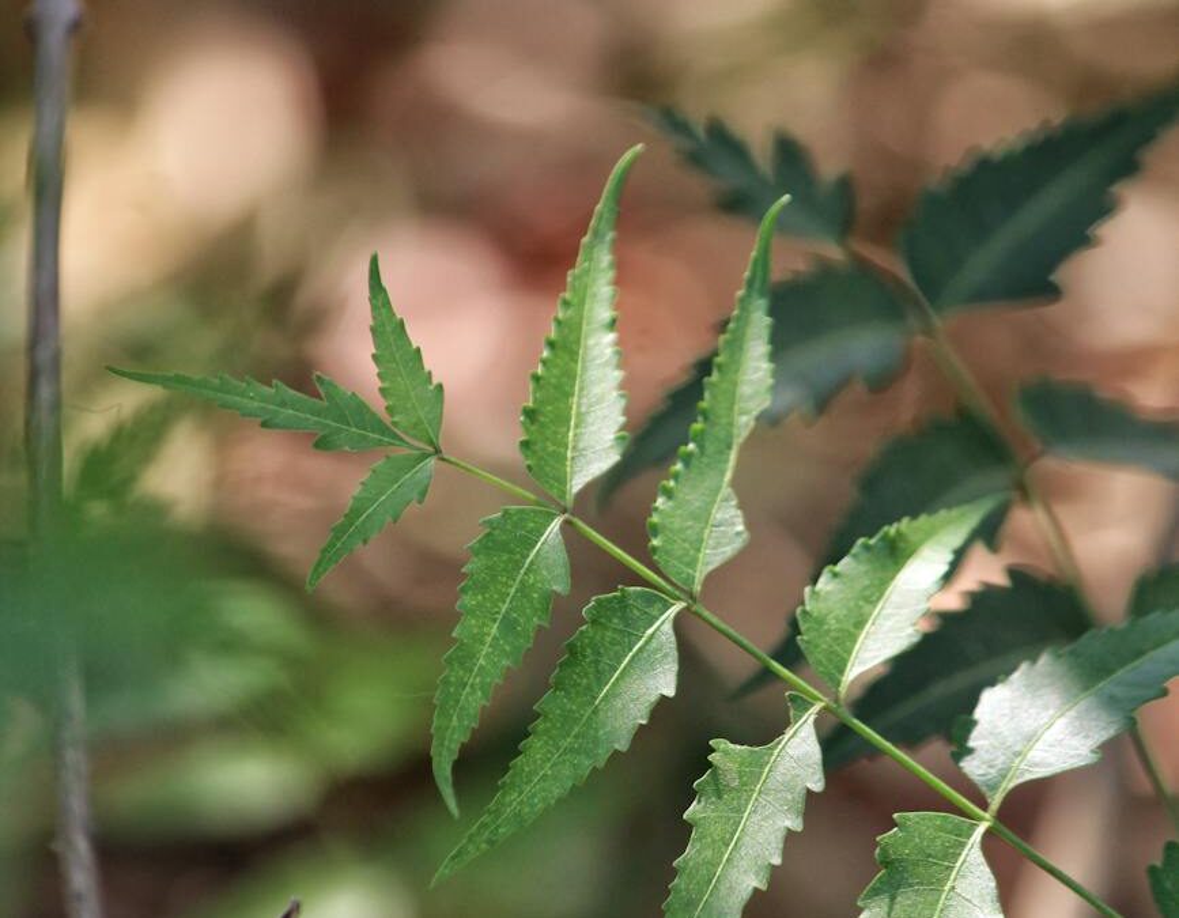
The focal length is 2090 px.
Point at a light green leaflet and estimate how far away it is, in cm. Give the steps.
Position in the image: (718, 438)
Edges: (680, 582), (783, 199)
Span in the image = sqrt((783 - 680)**2 + (582 - 199)**2) = 397 px
True span ~ 5.0 cm
Depth = focal length * true span / span in the image = 2090 * 5.0 / 397 = 26.3 cm
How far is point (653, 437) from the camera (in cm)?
33.3
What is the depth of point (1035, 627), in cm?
33.1
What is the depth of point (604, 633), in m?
0.260
